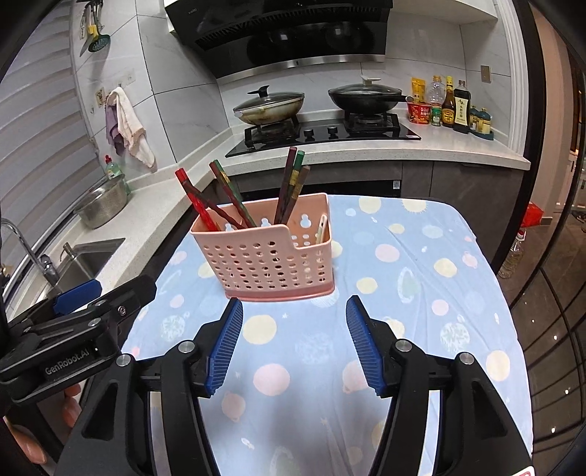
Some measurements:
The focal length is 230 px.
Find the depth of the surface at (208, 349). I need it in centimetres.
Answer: 7.8 cm.
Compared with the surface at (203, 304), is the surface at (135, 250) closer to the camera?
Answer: Nope.
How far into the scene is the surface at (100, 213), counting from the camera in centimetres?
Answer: 60.9 cm.
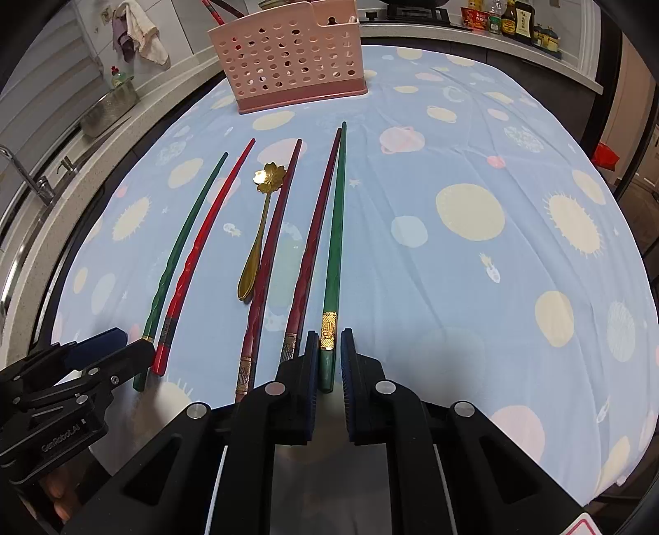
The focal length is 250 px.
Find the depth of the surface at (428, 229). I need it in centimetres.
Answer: 15.0 cm.
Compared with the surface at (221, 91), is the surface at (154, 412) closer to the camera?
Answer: Yep.
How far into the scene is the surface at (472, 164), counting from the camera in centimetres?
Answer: 17.5 cm.
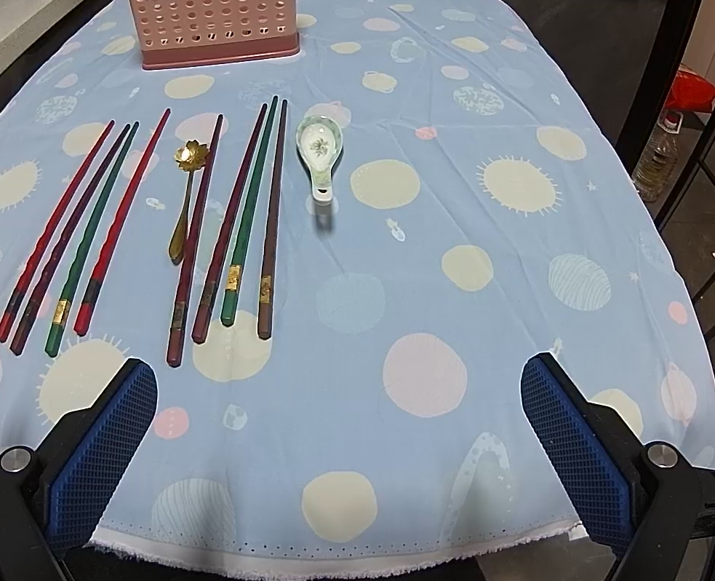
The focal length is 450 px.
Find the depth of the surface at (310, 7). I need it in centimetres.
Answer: 52.7 cm.
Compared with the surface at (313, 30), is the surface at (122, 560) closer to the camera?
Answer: Yep.
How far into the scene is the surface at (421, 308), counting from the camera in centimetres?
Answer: 26.4 cm.
